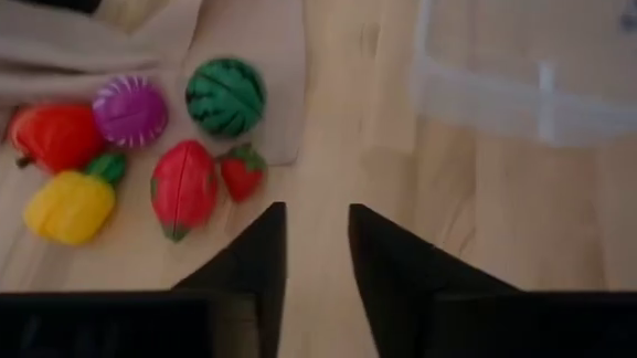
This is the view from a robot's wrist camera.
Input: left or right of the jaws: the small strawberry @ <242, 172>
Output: That's left.
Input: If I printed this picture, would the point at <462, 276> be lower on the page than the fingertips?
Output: Yes.
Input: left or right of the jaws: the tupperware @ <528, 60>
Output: That's right.
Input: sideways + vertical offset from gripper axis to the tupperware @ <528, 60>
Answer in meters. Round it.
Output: The sideways and vertical offset from the gripper's axis to the tupperware @ <528, 60> is 0.21 meters right and 0.03 meters up.
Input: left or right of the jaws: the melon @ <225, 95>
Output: That's left.
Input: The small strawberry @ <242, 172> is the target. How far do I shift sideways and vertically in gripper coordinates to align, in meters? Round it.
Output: The gripper should go 0.04 meters left and 0.04 meters down.
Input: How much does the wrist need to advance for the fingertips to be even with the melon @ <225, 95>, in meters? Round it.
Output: 0.15 meters forward.
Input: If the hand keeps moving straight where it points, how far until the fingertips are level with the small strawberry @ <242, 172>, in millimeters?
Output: Something like 147 millimeters.
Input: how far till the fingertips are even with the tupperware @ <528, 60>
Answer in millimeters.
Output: 242 millimeters in the pointing direction.
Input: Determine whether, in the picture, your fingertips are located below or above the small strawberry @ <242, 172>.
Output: In the picture, the fingertips are below the small strawberry @ <242, 172>.
